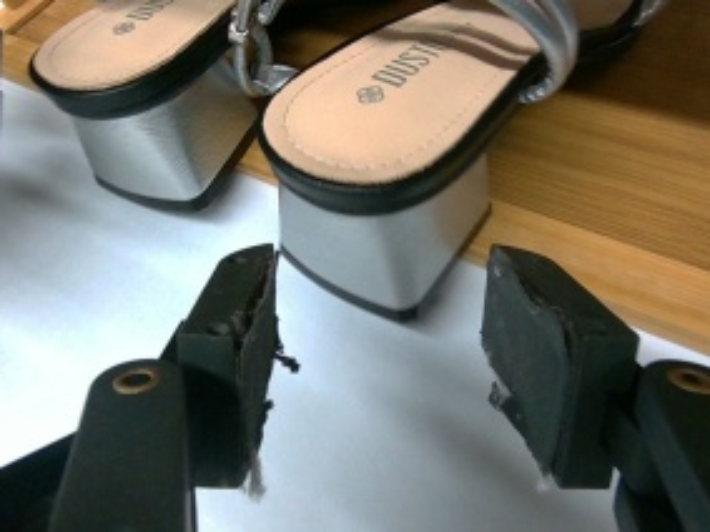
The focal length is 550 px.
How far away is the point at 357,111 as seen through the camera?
131mm

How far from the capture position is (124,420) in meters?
0.059

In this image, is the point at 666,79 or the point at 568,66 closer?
the point at 568,66

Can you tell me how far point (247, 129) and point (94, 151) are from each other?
0.053 meters

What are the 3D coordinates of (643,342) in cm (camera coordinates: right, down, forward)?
(8.1, 2.1, 15.6)

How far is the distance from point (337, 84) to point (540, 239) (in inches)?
3.03

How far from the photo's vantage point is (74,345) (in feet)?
0.590

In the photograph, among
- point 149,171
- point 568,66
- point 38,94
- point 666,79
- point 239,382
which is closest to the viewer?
point 239,382

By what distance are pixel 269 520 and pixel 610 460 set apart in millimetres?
98

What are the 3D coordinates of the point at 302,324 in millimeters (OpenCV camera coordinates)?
(-17, 19, 173)

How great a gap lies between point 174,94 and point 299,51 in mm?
90

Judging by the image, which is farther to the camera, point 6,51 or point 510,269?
point 6,51

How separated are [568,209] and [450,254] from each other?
0.163 feet

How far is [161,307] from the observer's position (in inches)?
7.19

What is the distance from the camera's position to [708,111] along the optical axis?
19.1cm

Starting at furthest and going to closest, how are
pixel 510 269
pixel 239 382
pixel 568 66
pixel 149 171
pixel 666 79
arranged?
pixel 666 79 > pixel 149 171 > pixel 568 66 > pixel 510 269 > pixel 239 382

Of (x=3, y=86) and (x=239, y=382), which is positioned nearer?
(x=239, y=382)

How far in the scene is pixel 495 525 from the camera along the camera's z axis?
0.452ft

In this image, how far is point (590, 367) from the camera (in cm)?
7.3

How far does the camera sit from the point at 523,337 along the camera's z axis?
8.9 centimetres

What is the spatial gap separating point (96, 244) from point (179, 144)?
0.189ft

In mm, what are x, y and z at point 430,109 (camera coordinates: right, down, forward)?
(18, -38, 131)

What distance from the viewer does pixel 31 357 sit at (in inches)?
7.06
